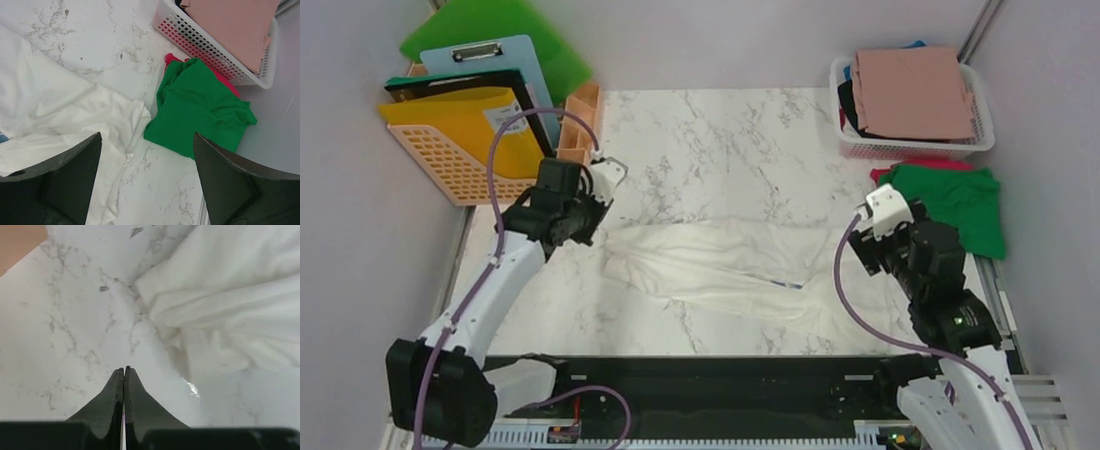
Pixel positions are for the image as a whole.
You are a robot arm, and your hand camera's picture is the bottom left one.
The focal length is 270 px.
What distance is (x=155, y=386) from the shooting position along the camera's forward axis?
28.5cm

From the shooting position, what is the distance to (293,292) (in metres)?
0.234

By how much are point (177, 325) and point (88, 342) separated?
0.321 ft

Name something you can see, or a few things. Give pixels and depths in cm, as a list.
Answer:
- cloth (261, 291): 23.1 cm

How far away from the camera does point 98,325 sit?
28.0cm

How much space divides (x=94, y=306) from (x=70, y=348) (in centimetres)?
5.5

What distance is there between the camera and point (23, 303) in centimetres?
28.7

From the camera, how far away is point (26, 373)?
0.304 metres

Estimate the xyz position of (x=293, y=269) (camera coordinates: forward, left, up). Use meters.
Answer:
(0.244, -0.124, 0.059)

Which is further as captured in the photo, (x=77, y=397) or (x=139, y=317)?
(x=77, y=397)

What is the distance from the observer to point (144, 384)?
11.28 inches

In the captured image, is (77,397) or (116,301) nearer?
(116,301)

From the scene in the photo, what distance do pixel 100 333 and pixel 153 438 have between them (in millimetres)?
254

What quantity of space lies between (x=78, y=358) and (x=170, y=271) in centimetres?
13.5

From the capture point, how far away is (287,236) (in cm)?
23.9

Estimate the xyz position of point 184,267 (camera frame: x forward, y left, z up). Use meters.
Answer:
(0.246, -0.030, 0.063)

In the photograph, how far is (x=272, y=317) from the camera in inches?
9.13

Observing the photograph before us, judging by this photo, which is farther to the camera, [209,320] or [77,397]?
[77,397]
